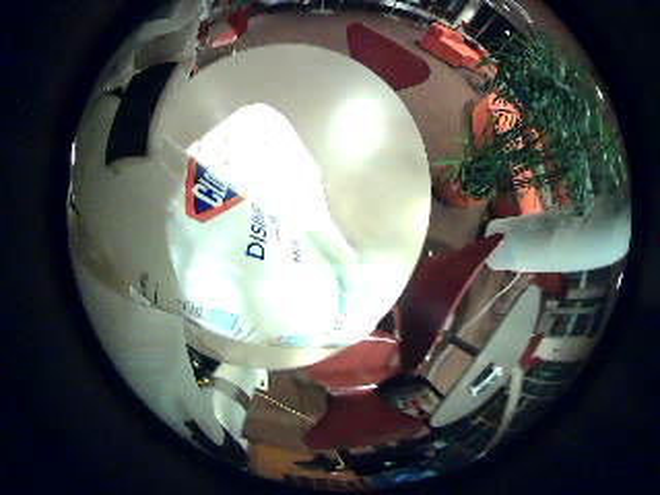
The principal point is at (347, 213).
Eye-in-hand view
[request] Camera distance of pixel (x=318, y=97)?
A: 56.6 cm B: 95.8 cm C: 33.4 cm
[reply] C
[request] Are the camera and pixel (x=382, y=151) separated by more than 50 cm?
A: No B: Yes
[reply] A
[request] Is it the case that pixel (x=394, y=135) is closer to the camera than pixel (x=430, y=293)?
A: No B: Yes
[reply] B
